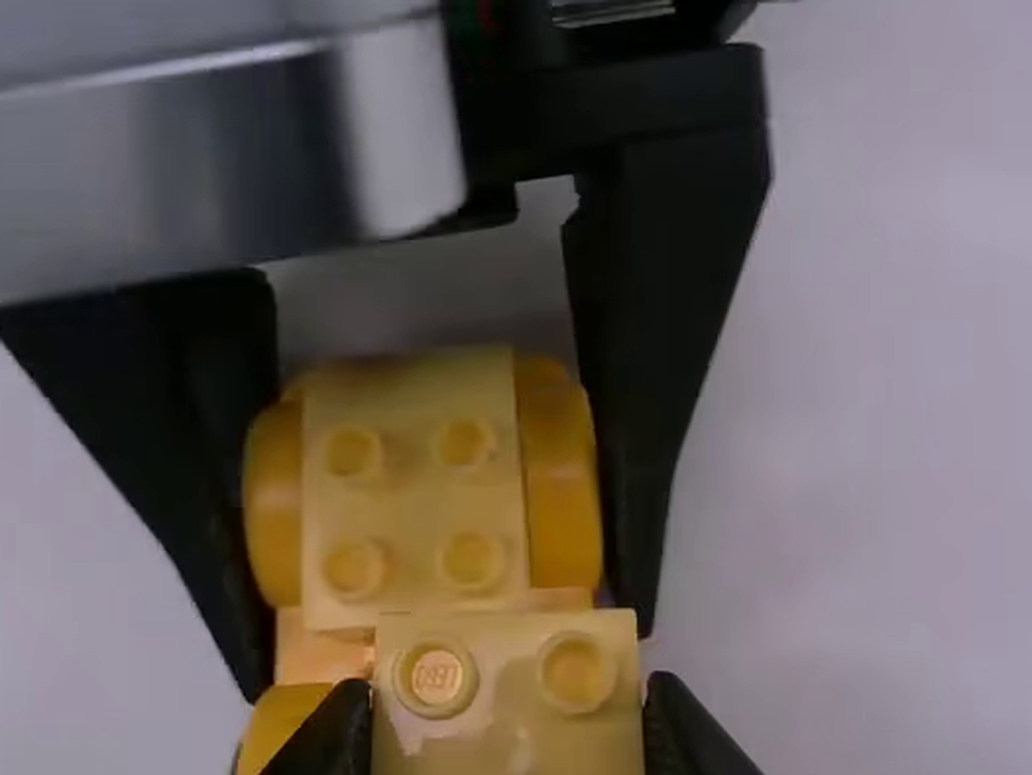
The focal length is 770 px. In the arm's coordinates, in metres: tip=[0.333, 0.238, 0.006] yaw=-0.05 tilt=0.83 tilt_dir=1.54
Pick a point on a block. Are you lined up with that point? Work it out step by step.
Block: pixel (508, 772)
Spot straight below the gripper: (513, 720)
Offset right in the picture ≈ -0.001 m
Offset up in the picture ≈ -0.006 m
Picture right, in the arm's axes = (cos(yaw), sin(yaw)) = (cos(-0.05), sin(-0.05)) = (0.999, -0.050)
Picture up, in the arm's axes = (-sin(yaw), cos(yaw)) = (0.050, 0.999)
Move = offset right × picture right + offset up × picture up = -0.001 × (0.999, -0.050) + (-0.006) × (0.050, 0.999) = (-0.001, -0.006) m
Goal = tip + move = (0.333, 0.238) + (-0.001, -0.006) = (0.332, 0.232) m
Distance to move = √((-0.001)² + (-0.006)²) = 0.006 m
Lined up (within 0.02 m)? 0.006 < 0.02, so yes
